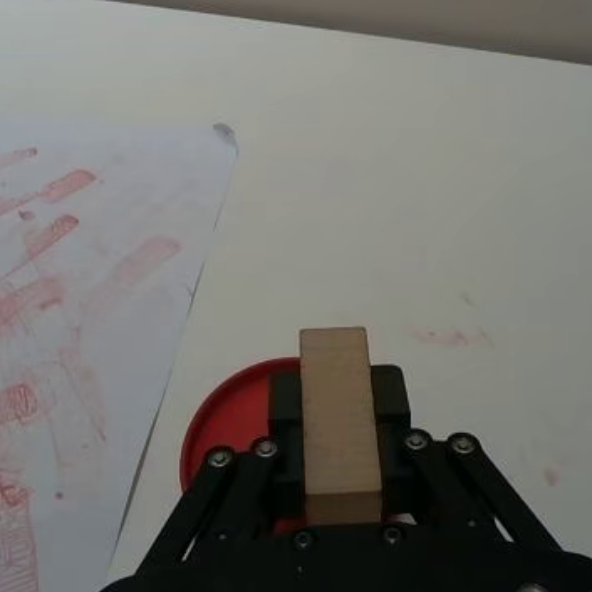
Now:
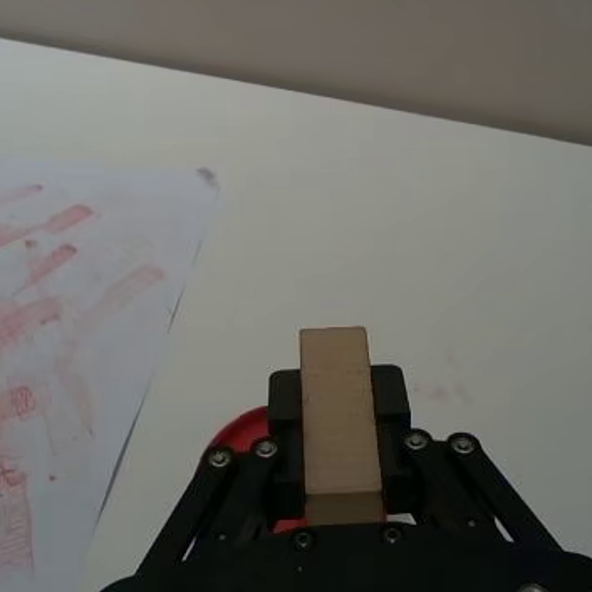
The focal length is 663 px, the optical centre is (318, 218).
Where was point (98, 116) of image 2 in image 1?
[97, 68]
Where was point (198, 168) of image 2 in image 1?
[214, 124]
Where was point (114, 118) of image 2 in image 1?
[116, 69]
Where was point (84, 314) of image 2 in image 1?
[90, 296]
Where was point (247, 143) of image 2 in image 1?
[267, 93]
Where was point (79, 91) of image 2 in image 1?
[75, 40]
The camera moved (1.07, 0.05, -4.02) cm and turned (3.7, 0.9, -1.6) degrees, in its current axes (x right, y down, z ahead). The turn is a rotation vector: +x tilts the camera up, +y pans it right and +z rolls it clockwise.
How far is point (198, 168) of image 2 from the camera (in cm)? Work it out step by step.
Match in image 1: (214, 124)
Lens distortion: small
With the camera's turn undone = (214, 124) rotated by (-3.7, -0.9, 1.6) degrees = (206, 164)
Shift in x = 206 - 198 = 8 px, too small to triangulate
Depth ~ 33.5 cm
